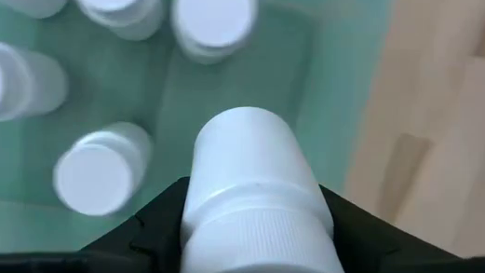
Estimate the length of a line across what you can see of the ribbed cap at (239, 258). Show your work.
Real span ~ 3.3 cm
Endpoints: (182, 258), (337, 258)
Span in the image = 337 - 182 = 155 px
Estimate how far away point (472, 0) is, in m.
0.24
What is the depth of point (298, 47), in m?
0.23
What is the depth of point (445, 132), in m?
0.25
